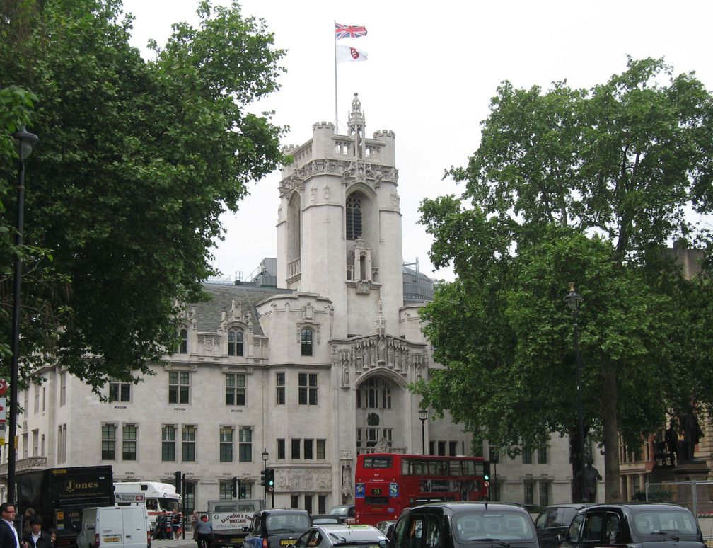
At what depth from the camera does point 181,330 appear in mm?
61625

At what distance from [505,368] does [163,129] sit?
22.6 metres

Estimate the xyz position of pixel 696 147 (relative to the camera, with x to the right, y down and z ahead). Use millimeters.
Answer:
(14396, -5348, 44500)

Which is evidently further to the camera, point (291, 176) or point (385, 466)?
point (291, 176)

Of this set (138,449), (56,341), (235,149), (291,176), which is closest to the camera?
(56,341)

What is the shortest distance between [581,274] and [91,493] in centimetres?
2103

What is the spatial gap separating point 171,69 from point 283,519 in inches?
513

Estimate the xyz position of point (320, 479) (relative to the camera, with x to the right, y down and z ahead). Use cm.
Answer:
(-226, 1298, 6638)

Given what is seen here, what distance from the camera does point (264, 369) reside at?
224 ft

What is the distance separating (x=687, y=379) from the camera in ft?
147

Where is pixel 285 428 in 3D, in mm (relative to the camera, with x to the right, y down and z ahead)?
(-4495, 9773, 66438)

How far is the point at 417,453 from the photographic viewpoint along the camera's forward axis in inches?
2744

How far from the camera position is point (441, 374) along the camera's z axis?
171 feet

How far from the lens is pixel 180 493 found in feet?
182

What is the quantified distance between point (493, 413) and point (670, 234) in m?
11.0

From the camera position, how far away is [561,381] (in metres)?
42.9

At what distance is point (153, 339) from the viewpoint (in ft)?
104

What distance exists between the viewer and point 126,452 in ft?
208

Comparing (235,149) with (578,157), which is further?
(578,157)

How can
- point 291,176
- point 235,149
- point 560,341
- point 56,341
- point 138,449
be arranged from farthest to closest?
point 291,176, point 138,449, point 560,341, point 235,149, point 56,341

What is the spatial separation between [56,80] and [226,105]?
6320 mm

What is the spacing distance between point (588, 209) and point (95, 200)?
26.2 metres

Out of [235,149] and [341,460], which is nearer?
[235,149]
